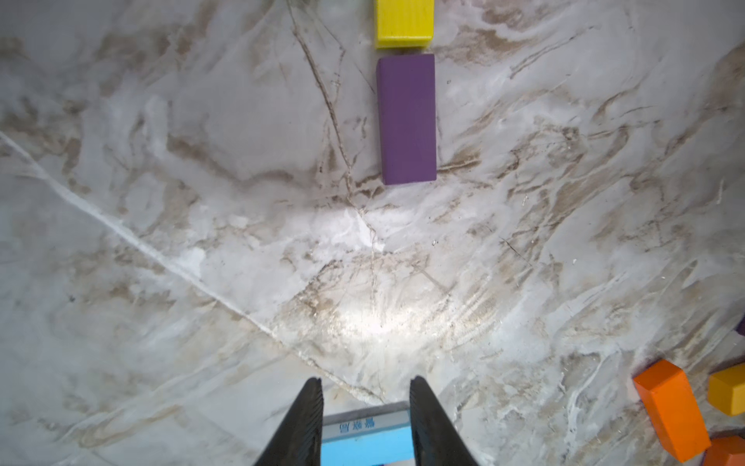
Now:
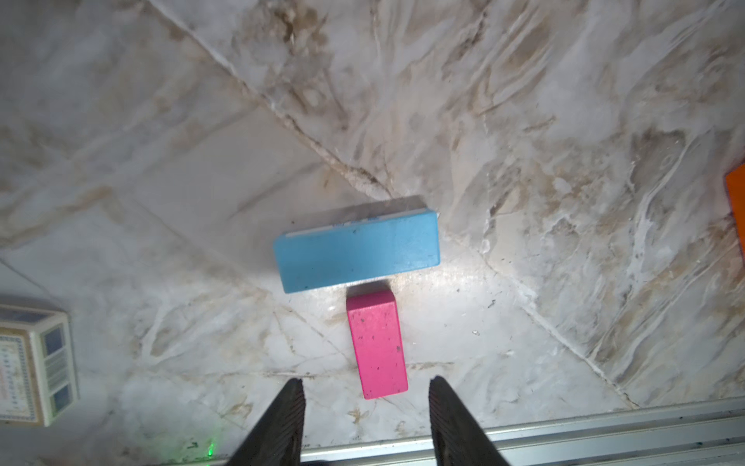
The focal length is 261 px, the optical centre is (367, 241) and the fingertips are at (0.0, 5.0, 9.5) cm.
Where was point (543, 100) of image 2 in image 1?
[493, 340]
